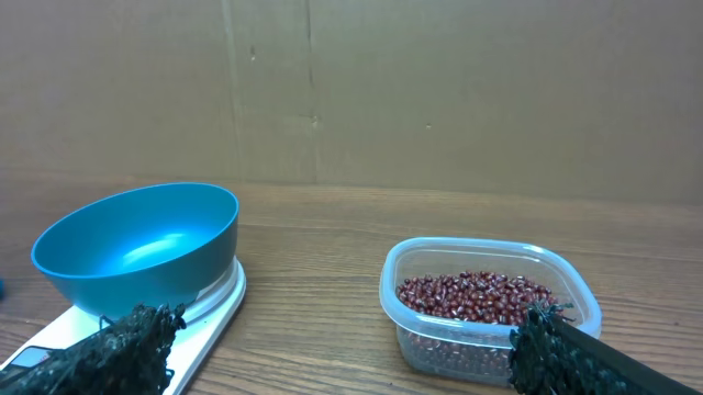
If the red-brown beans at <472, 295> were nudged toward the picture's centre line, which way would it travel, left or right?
Left.

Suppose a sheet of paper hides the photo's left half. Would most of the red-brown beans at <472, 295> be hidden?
No.

